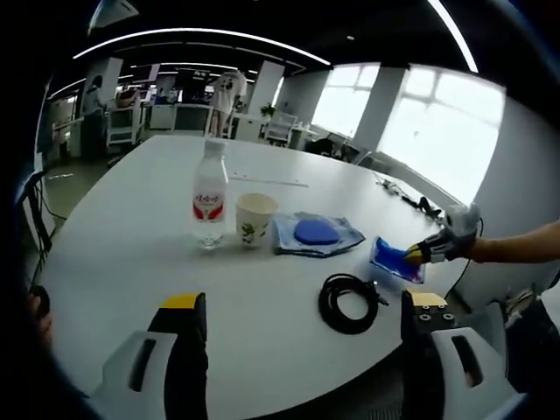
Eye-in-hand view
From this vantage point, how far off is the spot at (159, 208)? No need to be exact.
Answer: 12 in
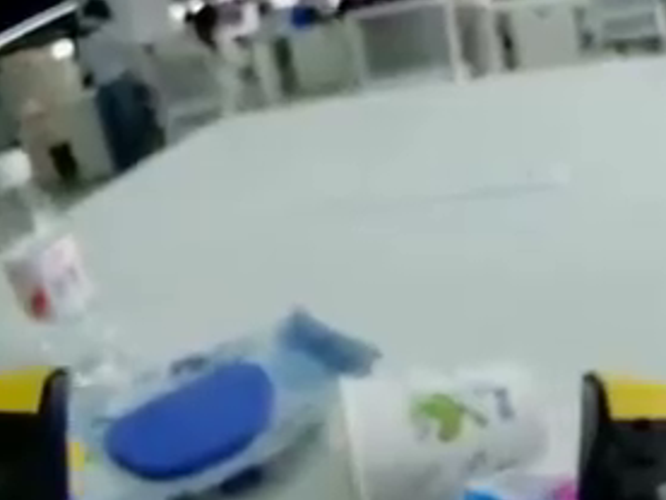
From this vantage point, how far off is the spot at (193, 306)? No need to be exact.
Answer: 17 in
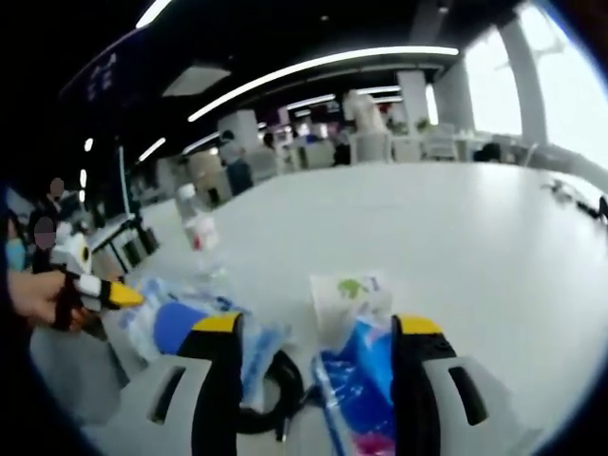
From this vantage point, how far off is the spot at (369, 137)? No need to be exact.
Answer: 91 in
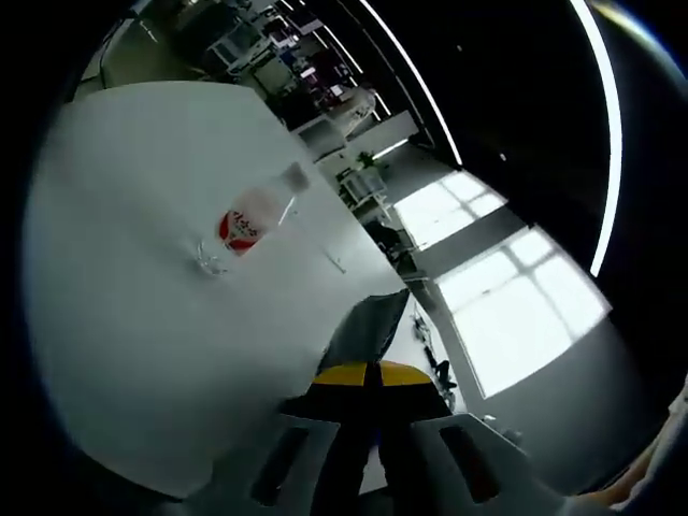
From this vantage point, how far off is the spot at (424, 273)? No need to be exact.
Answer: 89 in
